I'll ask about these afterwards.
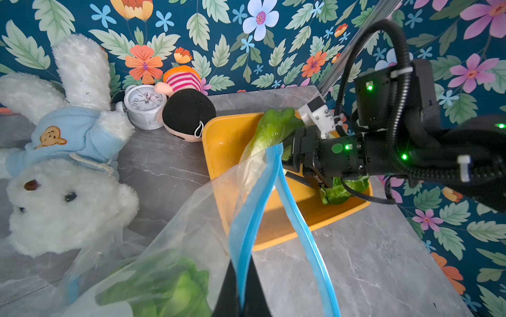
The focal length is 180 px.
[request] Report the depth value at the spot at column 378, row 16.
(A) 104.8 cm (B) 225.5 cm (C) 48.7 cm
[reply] C
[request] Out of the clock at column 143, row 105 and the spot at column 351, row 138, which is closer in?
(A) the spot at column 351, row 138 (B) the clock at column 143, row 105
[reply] A
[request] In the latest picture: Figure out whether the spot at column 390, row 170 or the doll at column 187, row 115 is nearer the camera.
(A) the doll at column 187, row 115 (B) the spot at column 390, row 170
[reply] B
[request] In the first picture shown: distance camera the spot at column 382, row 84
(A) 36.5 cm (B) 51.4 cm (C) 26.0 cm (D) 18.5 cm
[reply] D
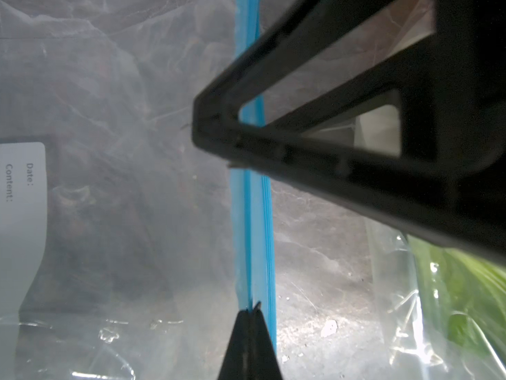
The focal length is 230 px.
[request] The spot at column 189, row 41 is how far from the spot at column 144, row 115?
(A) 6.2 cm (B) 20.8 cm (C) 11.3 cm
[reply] A
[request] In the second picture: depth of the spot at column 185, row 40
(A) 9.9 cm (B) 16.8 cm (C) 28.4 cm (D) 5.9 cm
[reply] B
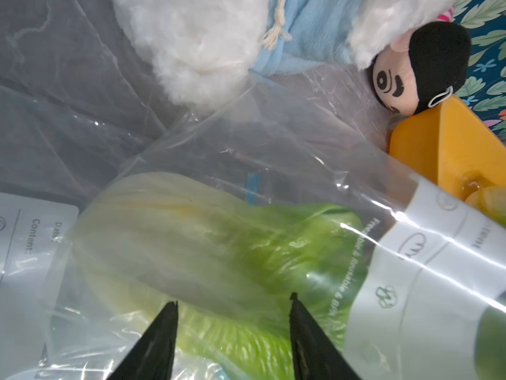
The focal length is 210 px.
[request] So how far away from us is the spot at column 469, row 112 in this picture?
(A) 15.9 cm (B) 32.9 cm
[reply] B
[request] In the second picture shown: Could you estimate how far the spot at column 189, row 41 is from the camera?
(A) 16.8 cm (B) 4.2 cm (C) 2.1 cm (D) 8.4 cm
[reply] A
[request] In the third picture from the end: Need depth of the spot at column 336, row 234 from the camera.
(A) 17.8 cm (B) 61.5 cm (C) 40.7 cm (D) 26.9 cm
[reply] C
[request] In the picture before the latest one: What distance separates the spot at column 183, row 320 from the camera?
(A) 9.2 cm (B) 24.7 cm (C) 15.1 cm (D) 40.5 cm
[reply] C
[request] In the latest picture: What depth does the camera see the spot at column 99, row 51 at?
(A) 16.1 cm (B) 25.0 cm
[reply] A
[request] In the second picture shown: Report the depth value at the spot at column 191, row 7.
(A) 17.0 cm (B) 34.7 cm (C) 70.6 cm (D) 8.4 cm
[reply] A
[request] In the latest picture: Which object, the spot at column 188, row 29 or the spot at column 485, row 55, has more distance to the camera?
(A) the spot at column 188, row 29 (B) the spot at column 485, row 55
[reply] B
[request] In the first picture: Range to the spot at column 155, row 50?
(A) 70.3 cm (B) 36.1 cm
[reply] B
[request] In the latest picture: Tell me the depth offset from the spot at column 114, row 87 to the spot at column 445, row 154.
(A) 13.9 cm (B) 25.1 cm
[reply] B
